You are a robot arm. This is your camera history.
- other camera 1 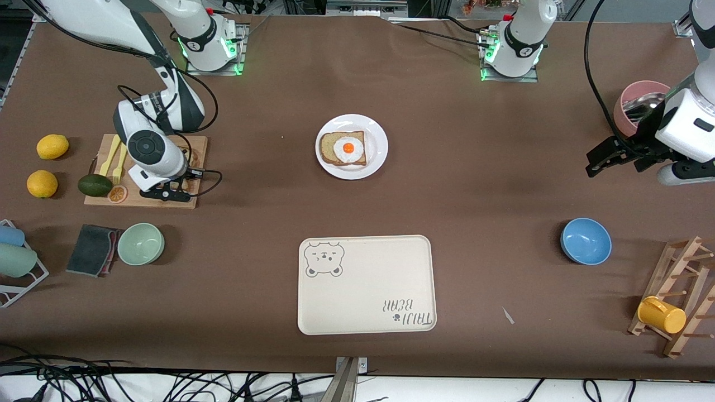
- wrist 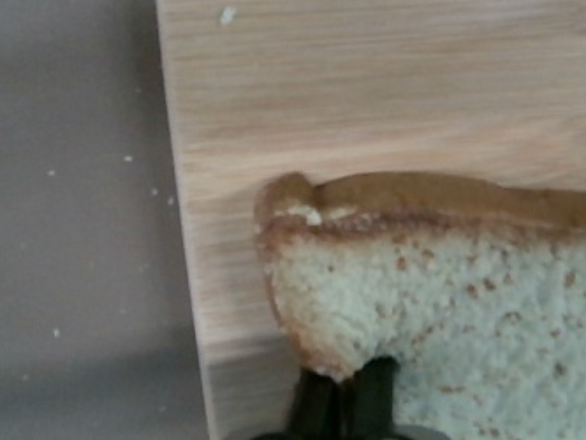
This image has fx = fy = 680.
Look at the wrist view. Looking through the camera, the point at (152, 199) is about six inches away.
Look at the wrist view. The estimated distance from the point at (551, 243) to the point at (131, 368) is four inches.
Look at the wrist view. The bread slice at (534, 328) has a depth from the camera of six inches.
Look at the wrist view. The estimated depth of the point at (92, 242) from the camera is seven inches.
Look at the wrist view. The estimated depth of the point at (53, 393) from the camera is seven inches.
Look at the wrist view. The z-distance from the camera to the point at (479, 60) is six inches.
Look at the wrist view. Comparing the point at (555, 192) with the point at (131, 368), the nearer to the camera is the point at (555, 192).
